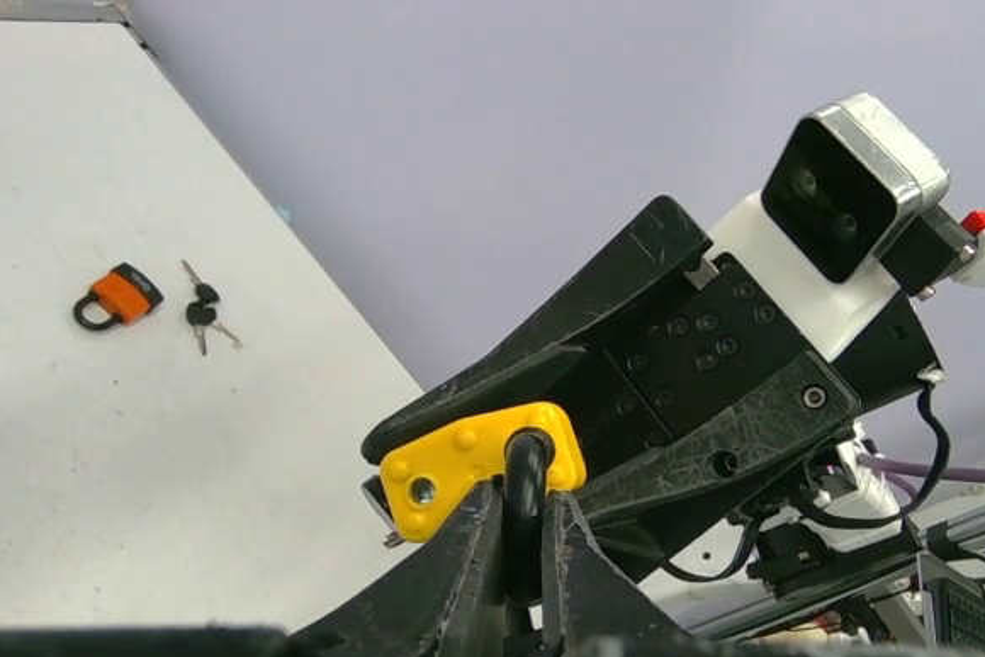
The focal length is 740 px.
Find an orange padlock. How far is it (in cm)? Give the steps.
Pixel: (128, 296)
Edge pixels: (85, 326), (146, 278)
Apparent size = √((146 - 85)² + (326 - 278)²) = 78 px
Physical size ≈ 6.6 cm
Distance from the camera = focal length · physical size / apparent size = 740 · 6.6 / 78 = 62.6 cm
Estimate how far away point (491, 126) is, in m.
0.79
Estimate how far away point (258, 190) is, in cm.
85.7
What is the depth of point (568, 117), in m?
0.76
